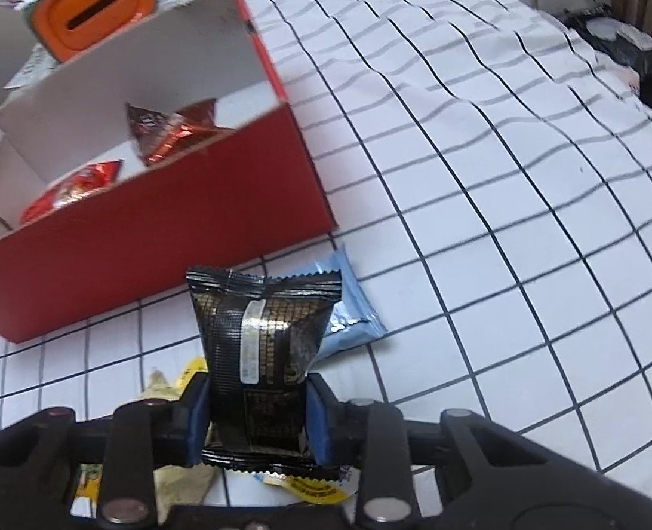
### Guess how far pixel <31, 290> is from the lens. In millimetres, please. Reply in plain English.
The distance between the lens and pixel <31, 290> is 248 mm.

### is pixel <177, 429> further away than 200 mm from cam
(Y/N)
N

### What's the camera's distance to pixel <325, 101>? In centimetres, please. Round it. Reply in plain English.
Pixel <325, 101> has a depth from the camera of 36 cm.

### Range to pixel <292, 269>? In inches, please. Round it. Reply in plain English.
Measured from the camera, pixel <292, 269> is 11 in away.

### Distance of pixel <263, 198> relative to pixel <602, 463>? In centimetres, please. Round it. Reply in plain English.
Going straight from pixel <602, 463> to pixel <263, 198> covers 23 cm.

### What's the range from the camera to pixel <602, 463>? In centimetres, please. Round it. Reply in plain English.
The camera sees pixel <602, 463> at a depth of 17 cm.

